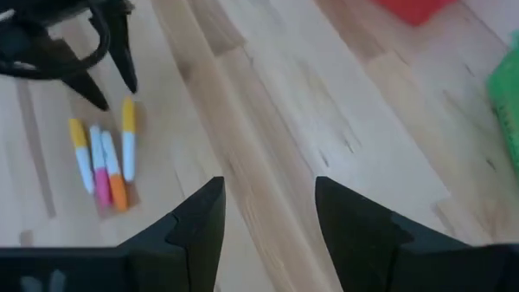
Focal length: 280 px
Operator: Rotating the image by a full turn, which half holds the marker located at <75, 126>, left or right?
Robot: Left
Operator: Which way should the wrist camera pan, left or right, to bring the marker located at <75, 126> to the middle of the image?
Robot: Left
